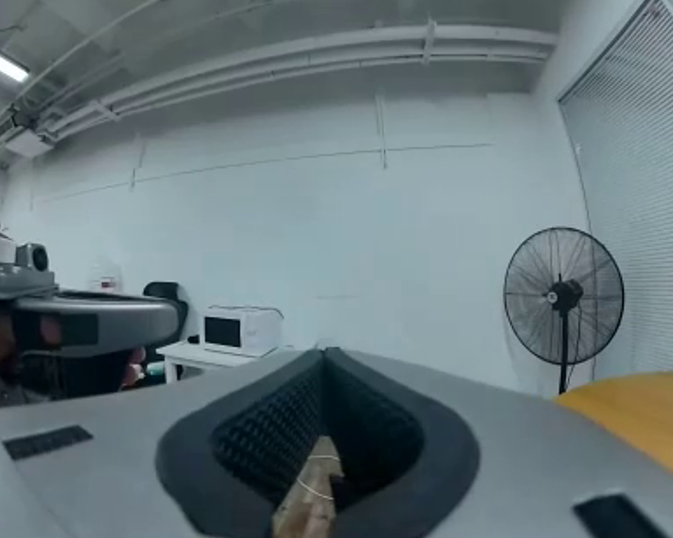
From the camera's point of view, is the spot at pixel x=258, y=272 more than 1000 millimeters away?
yes

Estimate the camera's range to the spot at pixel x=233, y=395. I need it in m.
0.076 meters

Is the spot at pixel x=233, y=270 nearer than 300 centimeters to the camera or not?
yes

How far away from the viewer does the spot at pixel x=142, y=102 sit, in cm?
185.1 centimeters

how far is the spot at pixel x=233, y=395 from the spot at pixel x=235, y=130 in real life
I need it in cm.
263.0 centimeters

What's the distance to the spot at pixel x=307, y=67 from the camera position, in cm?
167.6 centimeters

